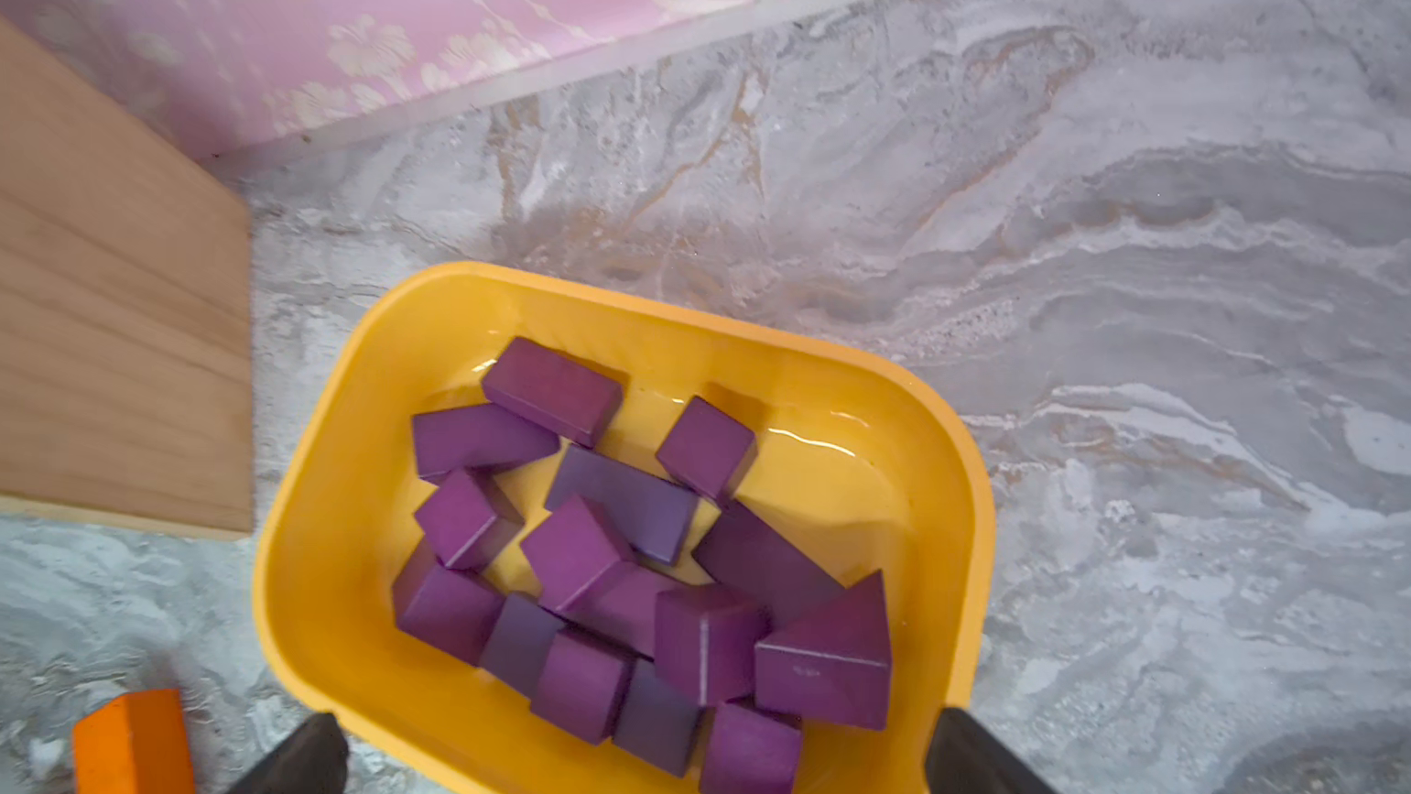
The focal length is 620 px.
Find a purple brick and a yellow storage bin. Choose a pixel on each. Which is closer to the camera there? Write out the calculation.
Purple brick: pixel (543, 386), depth: about 28.0 cm
Yellow storage bin: pixel (866, 481), depth: about 24.9 cm
Depths: 24.9 < 28.0
Answer: yellow storage bin
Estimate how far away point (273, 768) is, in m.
0.082
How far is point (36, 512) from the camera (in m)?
0.235
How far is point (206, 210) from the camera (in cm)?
35.4
